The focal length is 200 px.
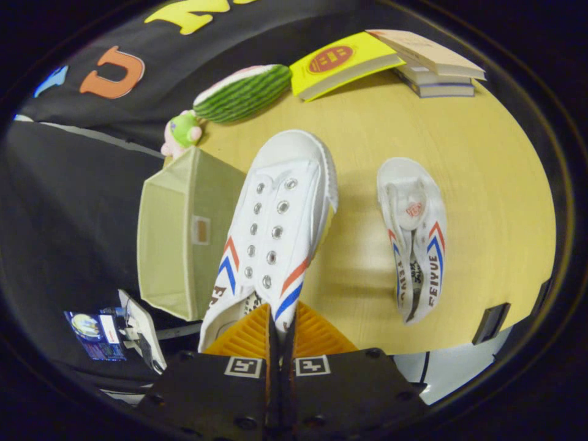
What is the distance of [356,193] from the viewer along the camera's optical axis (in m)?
0.29

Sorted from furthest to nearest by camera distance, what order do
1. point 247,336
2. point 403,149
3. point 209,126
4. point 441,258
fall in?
1. point 209,126
2. point 403,149
3. point 441,258
4. point 247,336

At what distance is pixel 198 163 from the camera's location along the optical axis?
24.4cm

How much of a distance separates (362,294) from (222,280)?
19.8 cm

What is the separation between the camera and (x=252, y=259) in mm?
134

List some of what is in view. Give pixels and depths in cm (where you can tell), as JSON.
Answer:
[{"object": "wooden table", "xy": [486, 202]}, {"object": "small soft toy", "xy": [181, 133], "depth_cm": 46.8}, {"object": "white canvas shoe", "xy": [272, 236], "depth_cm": 12.8}, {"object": "storage box", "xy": [180, 236]}, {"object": "plush watermelon slice", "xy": [242, 92], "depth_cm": 35.2}]

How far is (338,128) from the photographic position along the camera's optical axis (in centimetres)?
32.5

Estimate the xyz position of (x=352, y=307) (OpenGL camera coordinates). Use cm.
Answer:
(8.6, -14.2, -24.8)

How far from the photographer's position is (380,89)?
0.29 meters

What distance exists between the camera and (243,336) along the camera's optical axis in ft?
0.29

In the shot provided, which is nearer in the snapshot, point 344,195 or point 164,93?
point 344,195

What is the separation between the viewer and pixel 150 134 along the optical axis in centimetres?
68.2

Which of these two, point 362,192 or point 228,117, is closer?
point 362,192

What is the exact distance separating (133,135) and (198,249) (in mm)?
956

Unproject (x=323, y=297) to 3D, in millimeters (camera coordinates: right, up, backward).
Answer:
(46, -130, -270)

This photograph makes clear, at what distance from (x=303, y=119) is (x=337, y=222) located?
0.843 feet

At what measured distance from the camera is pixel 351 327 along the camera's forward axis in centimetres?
23.8

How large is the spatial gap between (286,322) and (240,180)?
29.9 centimetres
